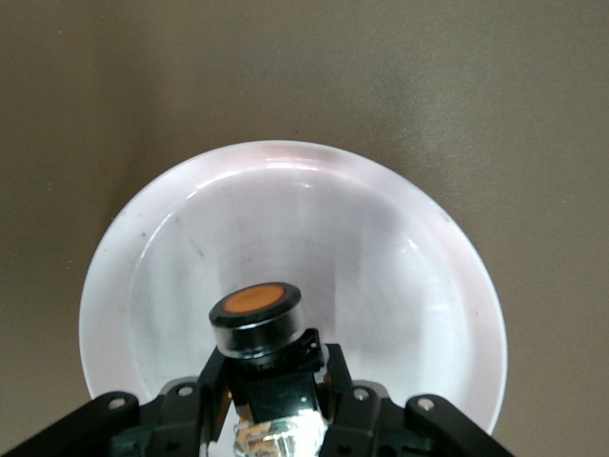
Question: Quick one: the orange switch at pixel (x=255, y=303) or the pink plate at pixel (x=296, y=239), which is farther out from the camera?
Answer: the pink plate

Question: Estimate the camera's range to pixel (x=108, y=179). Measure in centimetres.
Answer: I'd estimate 17.4cm.

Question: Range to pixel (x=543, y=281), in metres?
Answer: Estimated at 0.159m.

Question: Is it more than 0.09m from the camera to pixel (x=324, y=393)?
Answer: Yes

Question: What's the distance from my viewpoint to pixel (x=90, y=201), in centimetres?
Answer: 17.7cm, roughly.

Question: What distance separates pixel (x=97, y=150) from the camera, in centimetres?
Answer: Depth: 17.3cm.

